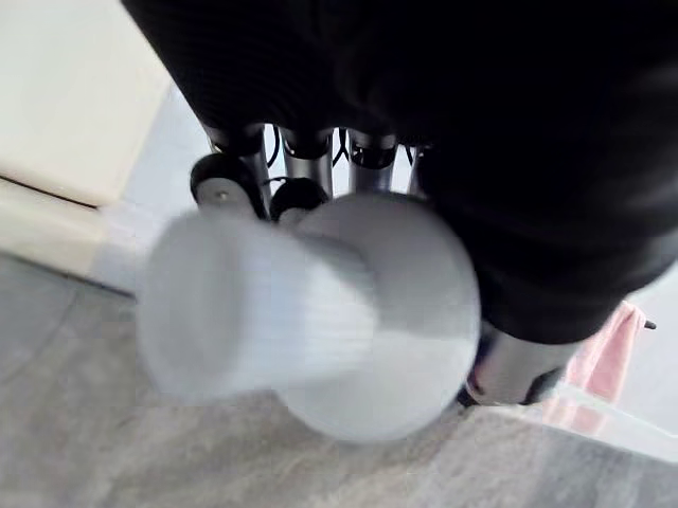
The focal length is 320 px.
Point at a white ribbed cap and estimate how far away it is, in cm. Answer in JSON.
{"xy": [250, 306], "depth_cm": 5.2}
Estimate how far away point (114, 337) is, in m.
0.10
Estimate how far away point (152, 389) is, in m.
0.10
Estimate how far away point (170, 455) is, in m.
0.10
